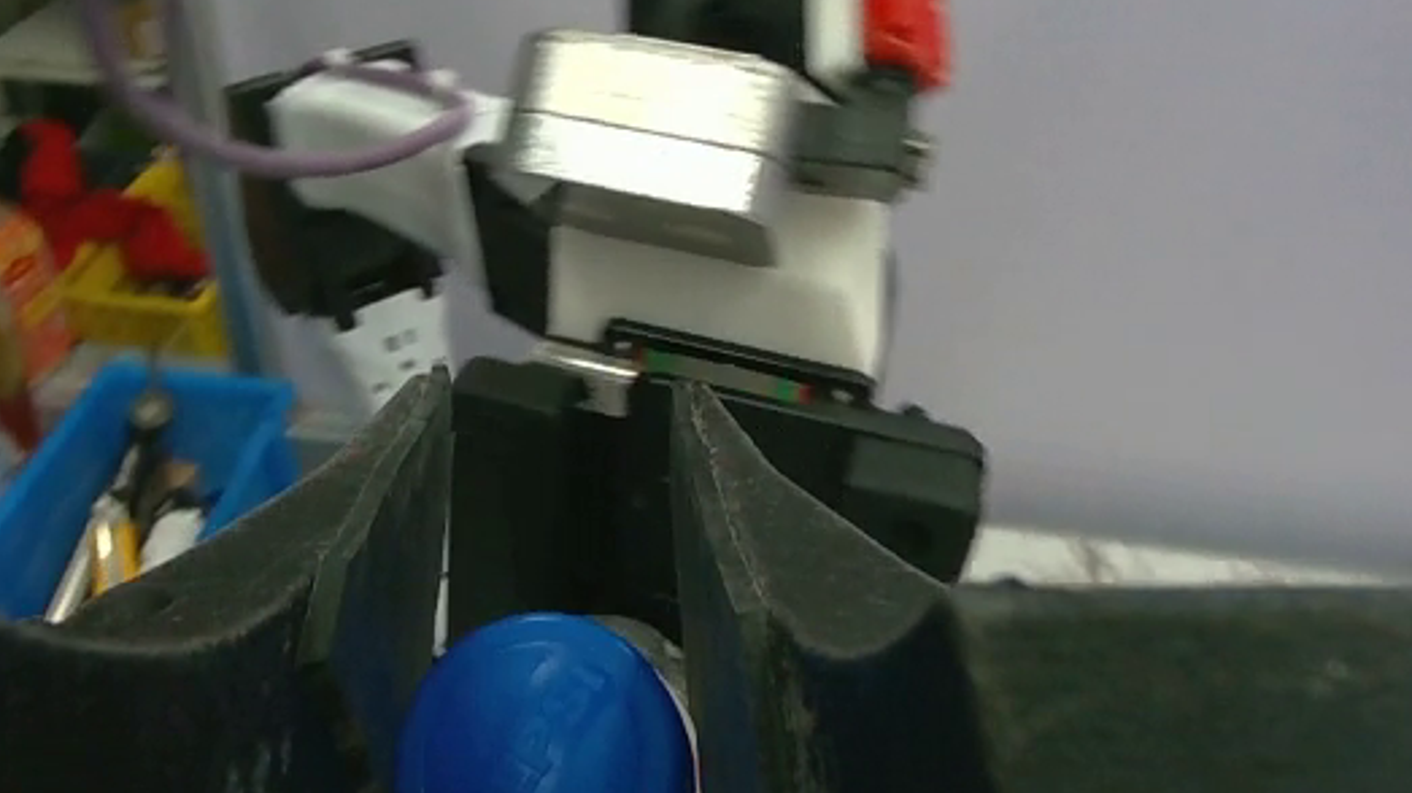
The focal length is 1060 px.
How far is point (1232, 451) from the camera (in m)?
0.815
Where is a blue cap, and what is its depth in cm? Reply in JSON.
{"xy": [546, 764], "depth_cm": 9.8}
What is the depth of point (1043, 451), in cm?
83.7
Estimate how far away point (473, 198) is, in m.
0.335
